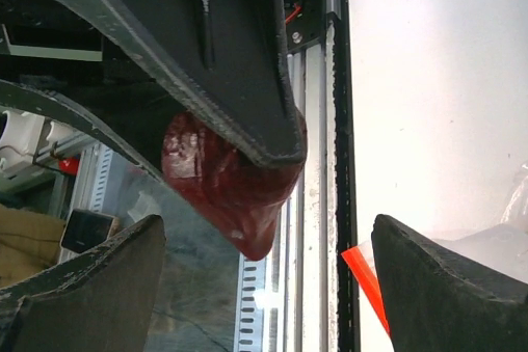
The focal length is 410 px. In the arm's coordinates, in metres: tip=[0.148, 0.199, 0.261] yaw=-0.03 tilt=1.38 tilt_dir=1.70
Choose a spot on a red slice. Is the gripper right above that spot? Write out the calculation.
Red slice: pixel (238, 195)
Going straight down, the gripper lands at: (267, 223)
Offset right in the image ≈ 0.013 m (measured parallel to the ground, though from here the point appears left of the landing spot)
Offset up in the image ≈ -0.002 m
Image right, in the arm's axes = (cos(yaw), sin(yaw)) = (cos(-0.03), sin(-0.03)) = (1.000, -0.030)
Image up, in the arm's axes = (-sin(yaw), cos(yaw)) = (0.030, 1.000)
Move = offset right · image right + offset up · image up = 0.013 · (1.000, -0.030) + (-0.002) · (0.030, 1.000) = (0.013, -0.002) m
Target = tip + move = (0.148, 0.199) + (0.013, -0.002) = (0.161, 0.197) m
Distance to move = √(0.013² + (-0.002)²) = 0.013 m
Lined up (within 0.02 m)? 0.013 < 0.02, so yes
